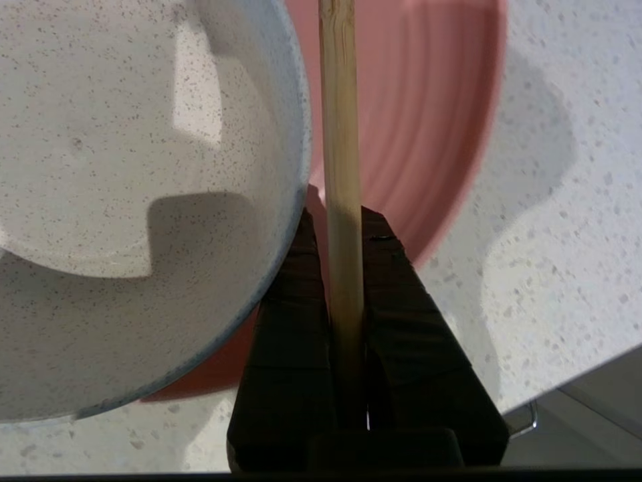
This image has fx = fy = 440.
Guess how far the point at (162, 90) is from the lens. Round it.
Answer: 13 cm
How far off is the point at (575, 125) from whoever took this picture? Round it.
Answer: 19 cm
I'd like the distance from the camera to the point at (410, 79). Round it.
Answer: 15 cm
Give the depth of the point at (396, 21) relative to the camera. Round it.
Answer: 15 cm
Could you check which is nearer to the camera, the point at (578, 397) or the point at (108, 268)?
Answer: the point at (108, 268)
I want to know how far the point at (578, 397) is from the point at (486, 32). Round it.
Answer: 65 cm
